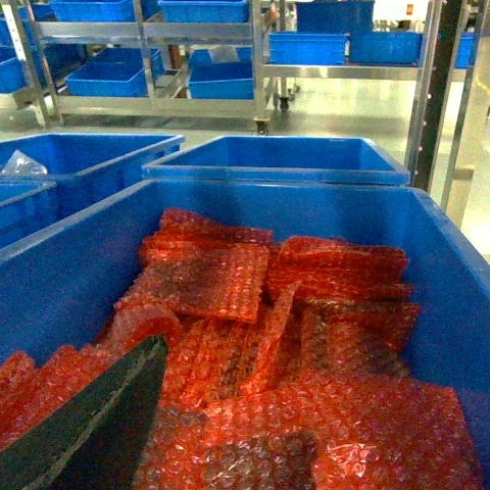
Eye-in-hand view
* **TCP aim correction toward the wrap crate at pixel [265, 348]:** 31mm left and 152mm down
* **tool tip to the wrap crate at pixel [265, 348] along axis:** 160mm
